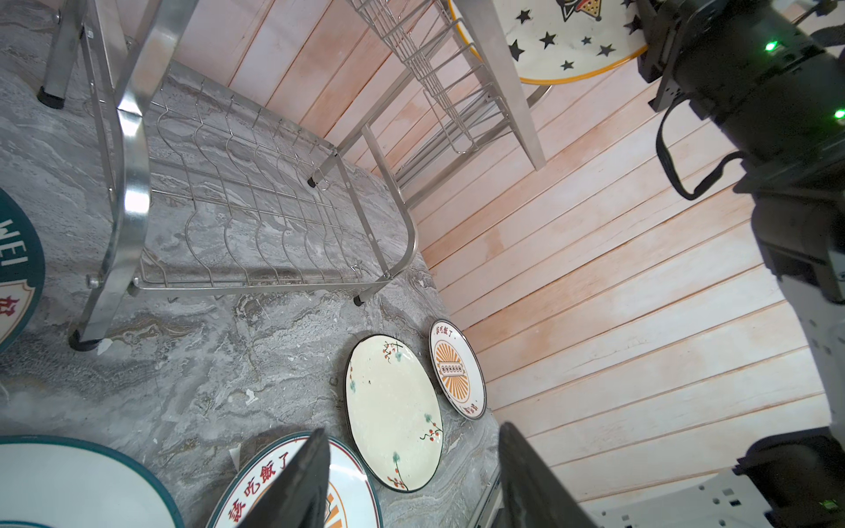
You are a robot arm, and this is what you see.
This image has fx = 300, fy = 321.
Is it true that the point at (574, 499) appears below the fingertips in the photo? Yes.
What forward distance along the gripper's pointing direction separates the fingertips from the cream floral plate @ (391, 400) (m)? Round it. Roughly 0.24 m.
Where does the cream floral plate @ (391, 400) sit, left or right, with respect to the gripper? left
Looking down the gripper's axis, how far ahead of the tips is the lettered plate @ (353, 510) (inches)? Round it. Around 4 in to go.
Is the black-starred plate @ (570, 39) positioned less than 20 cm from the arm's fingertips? no
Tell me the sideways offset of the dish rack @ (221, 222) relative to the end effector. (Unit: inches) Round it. About 9 in to the left, I think.
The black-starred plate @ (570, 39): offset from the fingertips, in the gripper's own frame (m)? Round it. The gripper should go 0.14 m to the right, 0.14 m up and 0.27 m forward.
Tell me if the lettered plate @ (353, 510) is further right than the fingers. no
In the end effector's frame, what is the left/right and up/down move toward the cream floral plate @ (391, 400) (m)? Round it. The alignment correction needed for the cream floral plate @ (391, 400) in the gripper frame is 0.03 m to the left and 0.27 m down.
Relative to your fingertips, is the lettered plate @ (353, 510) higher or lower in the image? In the image, the lettered plate @ (353, 510) appears lower than the fingertips.
